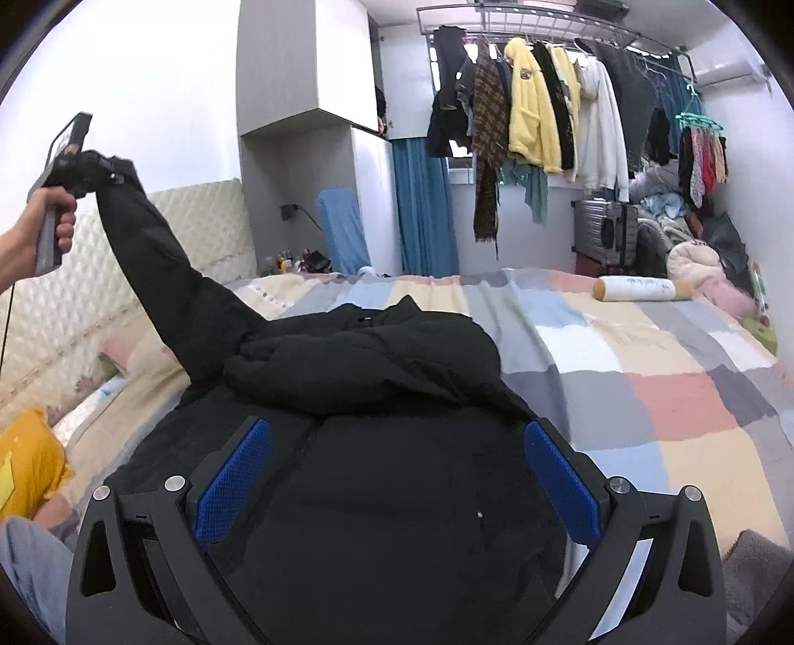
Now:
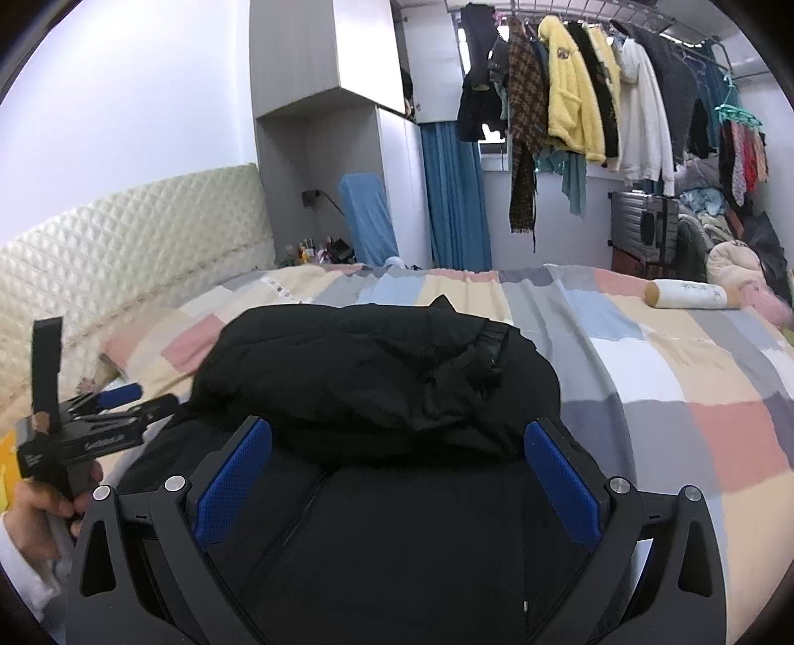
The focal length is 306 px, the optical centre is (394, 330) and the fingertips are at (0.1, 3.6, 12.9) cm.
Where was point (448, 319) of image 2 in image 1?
[413, 315]
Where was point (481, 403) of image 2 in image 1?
[443, 379]
